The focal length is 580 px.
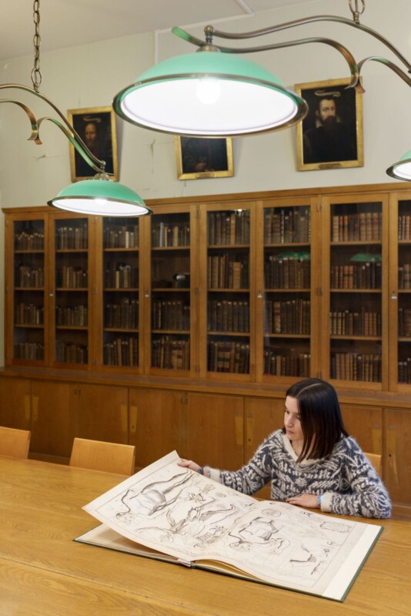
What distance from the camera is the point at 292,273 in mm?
4156

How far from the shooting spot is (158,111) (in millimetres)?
1417

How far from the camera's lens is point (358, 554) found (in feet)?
5.16

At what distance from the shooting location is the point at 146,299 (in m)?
4.59

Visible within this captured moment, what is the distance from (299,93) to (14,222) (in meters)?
2.69

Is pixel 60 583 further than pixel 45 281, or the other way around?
pixel 45 281

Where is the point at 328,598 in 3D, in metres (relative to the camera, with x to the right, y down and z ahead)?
(0.29, 0.68, 1.36)

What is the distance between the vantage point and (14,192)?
5199mm

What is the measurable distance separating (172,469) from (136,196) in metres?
1.07

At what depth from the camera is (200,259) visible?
4.41m

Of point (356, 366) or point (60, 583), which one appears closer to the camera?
point (60, 583)

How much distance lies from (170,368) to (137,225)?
1172mm

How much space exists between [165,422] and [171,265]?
121cm

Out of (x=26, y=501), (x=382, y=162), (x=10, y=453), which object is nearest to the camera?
(x=26, y=501)

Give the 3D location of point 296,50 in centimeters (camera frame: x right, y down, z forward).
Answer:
(66, -186, 418)

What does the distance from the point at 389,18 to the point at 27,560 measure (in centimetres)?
393

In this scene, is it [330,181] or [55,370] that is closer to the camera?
[330,181]

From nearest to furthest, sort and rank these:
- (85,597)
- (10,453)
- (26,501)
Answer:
(85,597)
(26,501)
(10,453)

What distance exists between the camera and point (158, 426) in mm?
4391

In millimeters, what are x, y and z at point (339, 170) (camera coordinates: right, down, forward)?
(937, -959, 4043)

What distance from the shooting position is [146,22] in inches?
176

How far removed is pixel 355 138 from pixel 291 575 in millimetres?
3197

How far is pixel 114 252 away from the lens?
4.74 m
